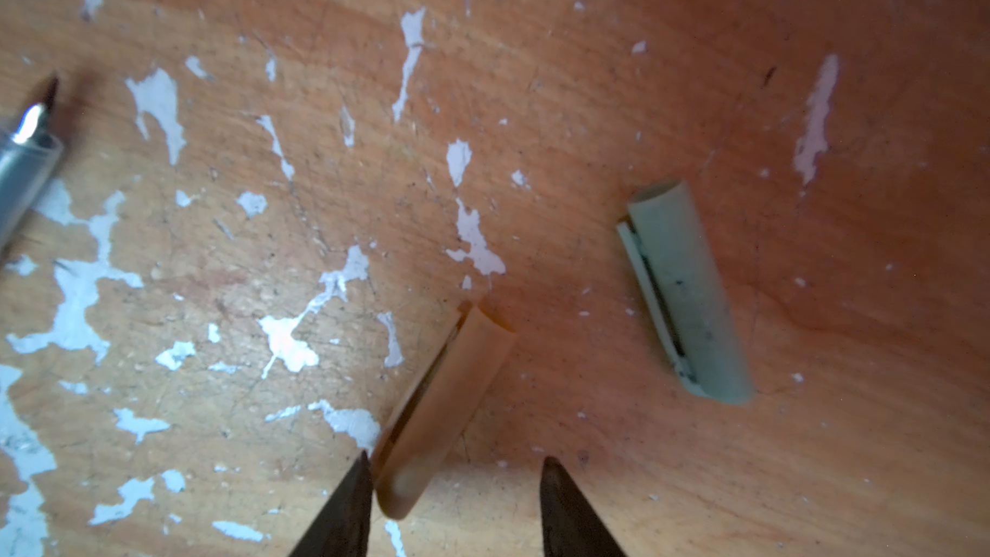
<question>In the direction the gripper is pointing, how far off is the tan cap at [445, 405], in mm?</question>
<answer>Still 7 mm.</answer>
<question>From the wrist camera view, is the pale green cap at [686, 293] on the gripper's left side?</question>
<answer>No.</answer>
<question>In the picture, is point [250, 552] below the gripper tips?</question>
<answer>Yes.</answer>
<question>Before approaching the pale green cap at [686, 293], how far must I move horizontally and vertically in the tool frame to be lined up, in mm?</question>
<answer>The gripper should go 57 mm to the right and 43 mm up.</answer>
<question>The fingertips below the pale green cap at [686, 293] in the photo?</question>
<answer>Yes.</answer>
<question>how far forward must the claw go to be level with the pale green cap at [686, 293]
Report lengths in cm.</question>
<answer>I'd say 1.4 cm.</answer>
